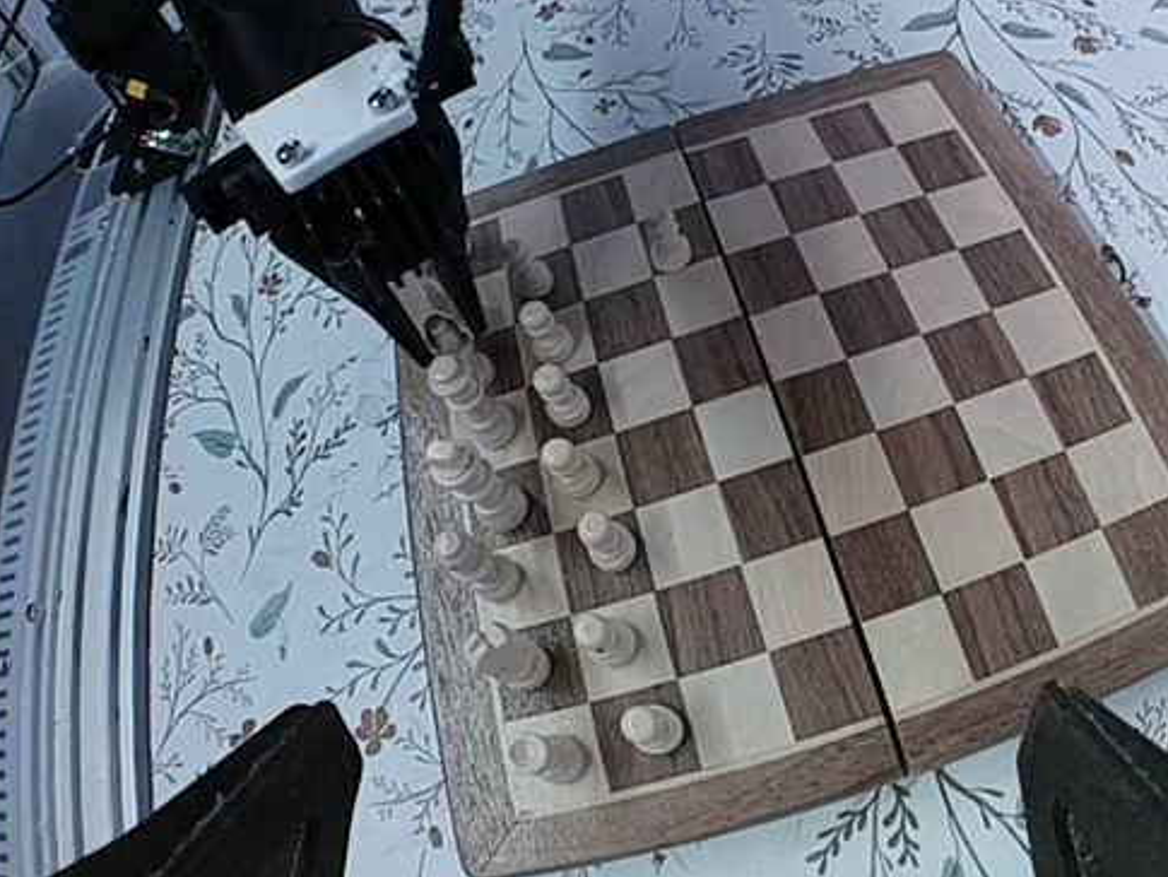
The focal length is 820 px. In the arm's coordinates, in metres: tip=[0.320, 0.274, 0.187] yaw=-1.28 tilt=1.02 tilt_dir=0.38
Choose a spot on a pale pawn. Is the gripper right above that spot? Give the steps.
Pale pawn: at (564, 401)
Going straight down, the gripper lands at: (765, 782)
Offset right in the image ≈ -0.063 m
Offset up in the image ≈ 0.133 m
Image right, in the arm's axes = (cos(yaw), sin(yaw)) = (cos(-1.28), sin(-1.28)) = (0.287, -0.958)
Image up, in the arm's axes = (-sin(yaw), cos(yaw)) = (0.958, 0.287)
Move = offset right · image right + offset up · image up = -0.063 · (0.287, -0.958) + 0.133 · (0.958, 0.287) = (0.109, 0.099) m
Target = tip + move = (0.320, 0.274) + (0.109, 0.099) = (0.429, 0.373) m
Distance to move = √(0.109² + 0.099²) = 0.147 m
Lined up (within 0.02 m)? 0.147 ≥ 0.02, so no
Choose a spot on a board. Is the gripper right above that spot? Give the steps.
Board: at (918, 478)
Going straight down, the gripper lands at: (765, 782)
Offset right in the image ≈ 0.058 m
Offset up in the image ≈ 0.094 m
Image right, in the arm's axes = (cos(yaw), sin(yaw)) = (cos(-1.28), sin(-1.28)) = (0.287, -0.958)
Image up, in the arm's axes = (-sin(yaw), cos(yaw)) = (0.958, 0.287)
Move = offset right · image right + offset up · image up = 0.058 · (0.287, -0.958) + 0.094 · (0.958, 0.287) = (0.107, -0.029) m
Target = tip + move = (0.320, 0.274) + (0.107, -0.029) = (0.427, 0.245) m
Distance to move = √(0.107² + (-0.029)²) = 0.111 m
Lined up (within 0.02 m)? 0.111 ≥ 0.02, so no
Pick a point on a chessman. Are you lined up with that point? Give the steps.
Chessman: at (502, 654)
Going straight down, the gripper lands at: (765, 782)
Offset right in the image ≈ -0.079 m
Offset up in the image ≈ 0.042 m
Image right, in the arm's axes = (cos(yaw), sin(yaw)) = (cos(-1.28), sin(-1.28)) = (0.287, -0.958)
Image up, in the arm's axes = (-sin(yaw), cos(yaw)) = (0.958, 0.287)
Move = offset right · image right + offset up · image up = -0.079 · (0.287, -0.958) + 0.042 · (0.958, 0.287) = (0.018, 0.088) m
Target = tip + move = (0.320, 0.274) + (0.018, 0.088) = (0.338, 0.362) m
Distance to move = √(0.018² + 0.088²) = 0.090 m
Lined up (within 0.02 m)? 0.090 ≥ 0.02, so no
